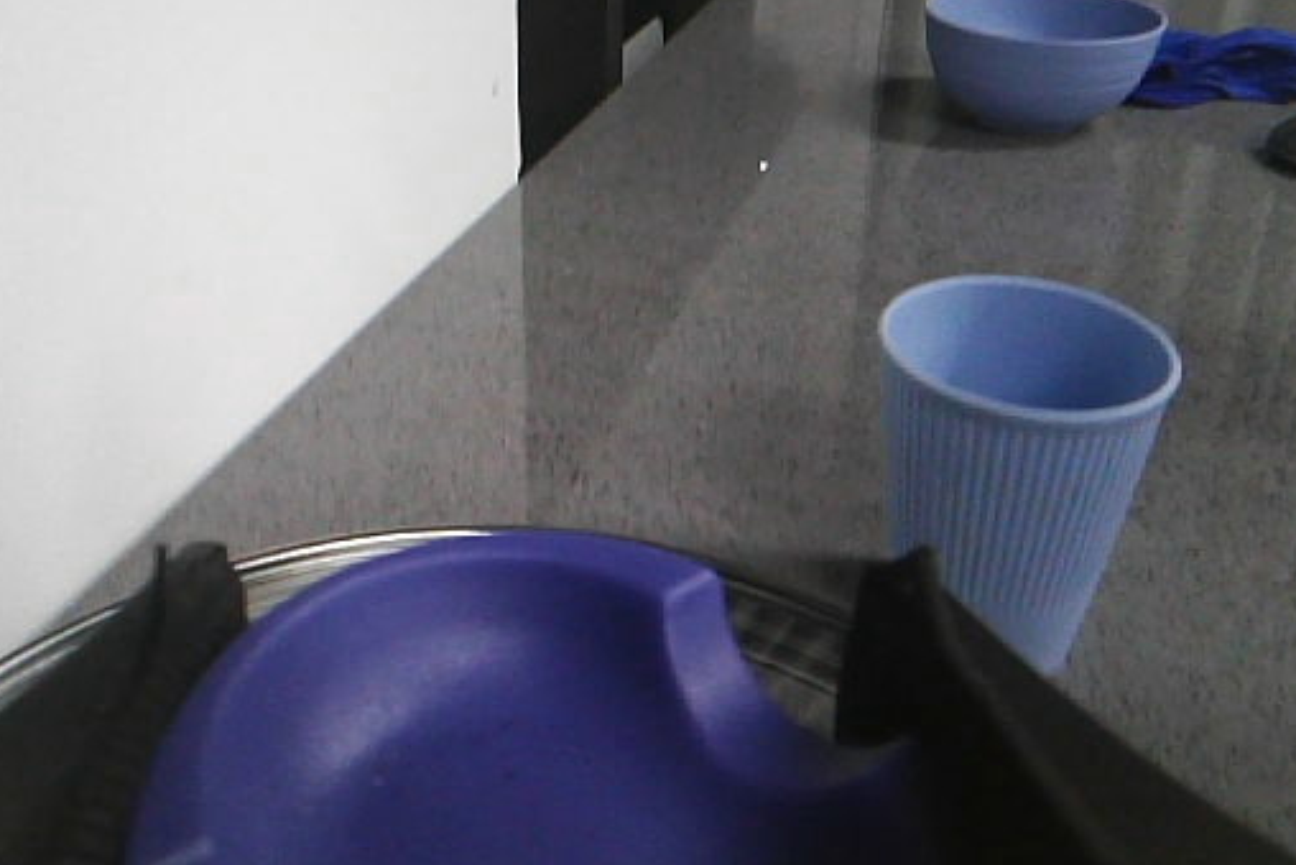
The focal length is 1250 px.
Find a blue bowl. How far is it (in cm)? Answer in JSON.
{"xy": [1042, 54], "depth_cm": 74.5}
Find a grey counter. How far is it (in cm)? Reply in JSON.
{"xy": [682, 287], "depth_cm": 62.9}
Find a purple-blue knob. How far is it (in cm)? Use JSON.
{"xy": [506, 769], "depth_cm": 10.2}
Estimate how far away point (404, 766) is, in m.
0.10
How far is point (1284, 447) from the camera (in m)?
0.50
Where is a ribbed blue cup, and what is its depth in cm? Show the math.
Pixel: (1021, 452)
Endpoints: (886, 407), (1130, 506)
Span in pixels = √((1130 - 886)² + (506 - 407)²) = 263 px
Real span ≈ 7.2 cm
Distance from the camera = focal length · real span / span in pixels = 1250 · 7.2 / 263 = 34.2 cm
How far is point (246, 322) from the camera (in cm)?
49.6
